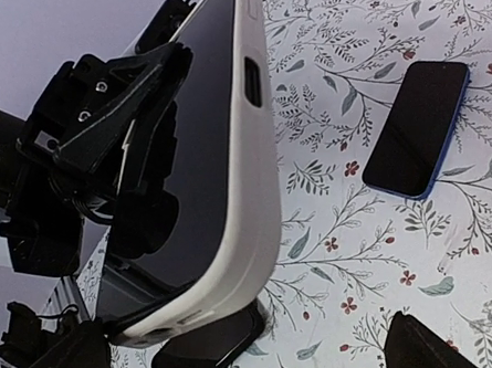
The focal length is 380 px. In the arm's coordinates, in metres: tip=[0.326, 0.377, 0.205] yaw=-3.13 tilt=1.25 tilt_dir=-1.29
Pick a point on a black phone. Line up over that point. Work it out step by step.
Black phone: at (196, 356)
Going straight down, the gripper lands at: (249, 344)
Offset right in the image ≈ -0.226 m
Offset up in the image ≈ 0.048 m (measured in the arm's xy plane; from this camera angle, the point appears below the landing spot)
Image right, in the arm's axes = (cos(yaw), sin(yaw)) = (cos(-3.13), sin(-3.13)) = (-1.000, -0.012)
Image up, in the arm's axes = (-sin(yaw), cos(yaw)) = (0.012, -1.000)
Move = offset right × image right + offset up × image up = -0.226 × (-1.000, -0.012) + 0.048 × (0.012, -1.000) = (0.227, -0.045) m
Target = tip + move = (0.326, 0.377) + (0.227, -0.045) = (0.553, 0.332) m
Distance to move = √(0.227² + (-0.045)²) = 0.231 m
Already lined up (within 0.02 m)? 0.231 ≥ 0.02, so no
